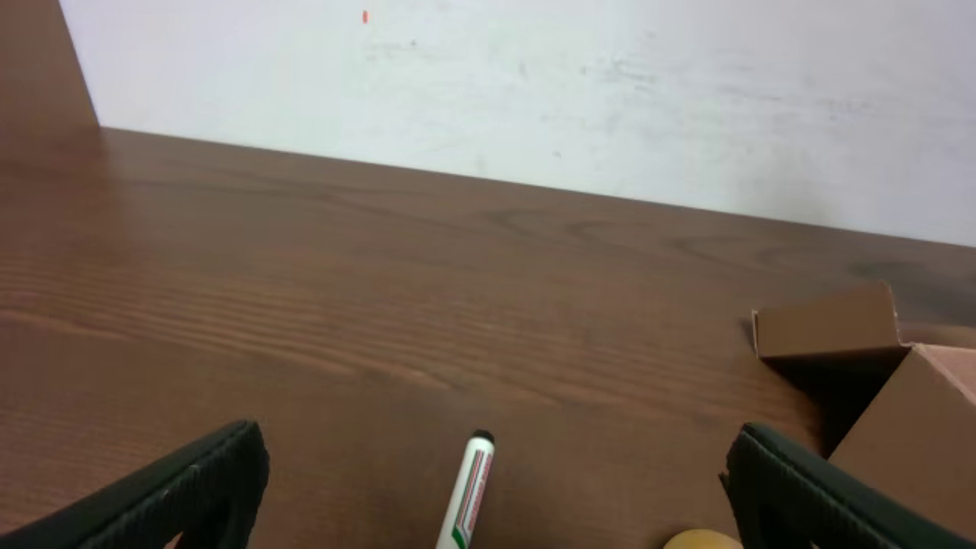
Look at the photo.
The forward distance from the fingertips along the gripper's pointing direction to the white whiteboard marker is 129mm.
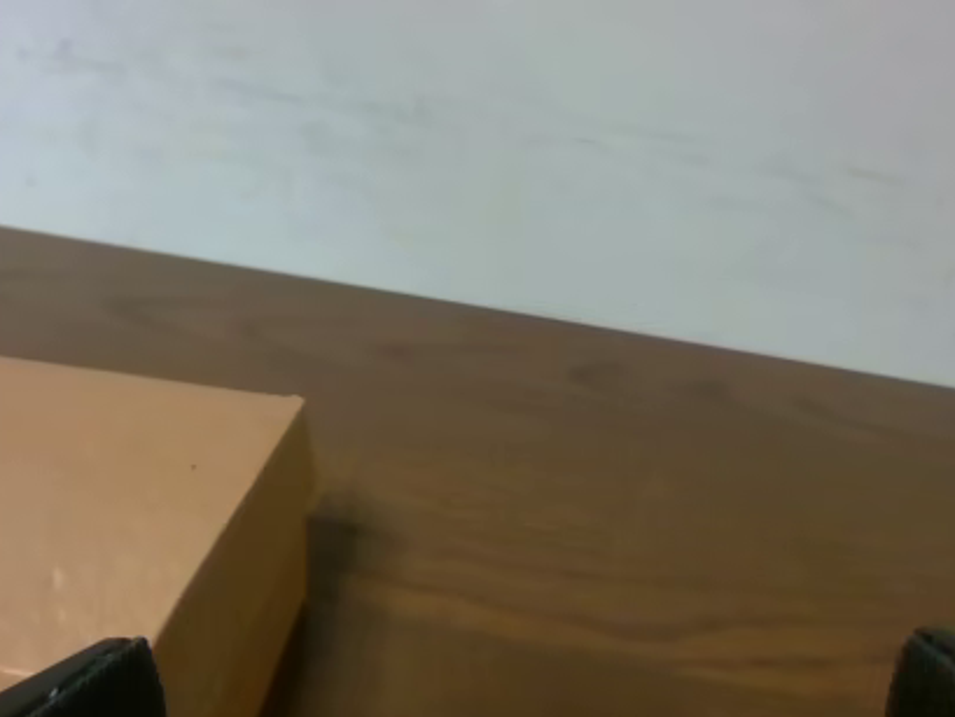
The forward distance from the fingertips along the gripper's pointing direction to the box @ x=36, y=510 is 98mm.
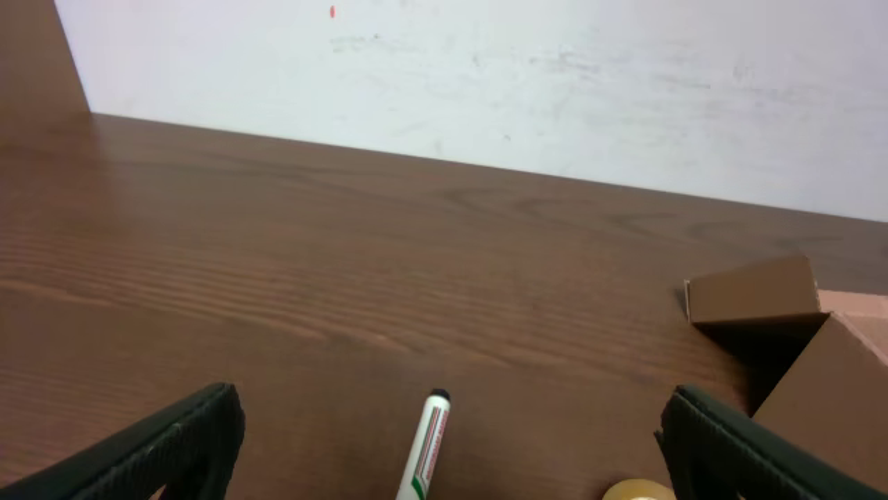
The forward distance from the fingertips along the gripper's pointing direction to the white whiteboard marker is 129mm.
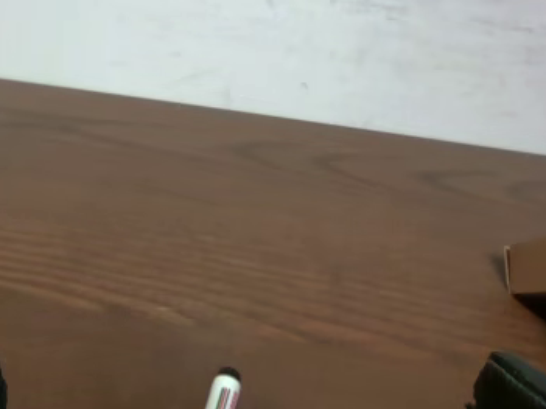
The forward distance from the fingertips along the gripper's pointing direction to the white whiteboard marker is 125mm.
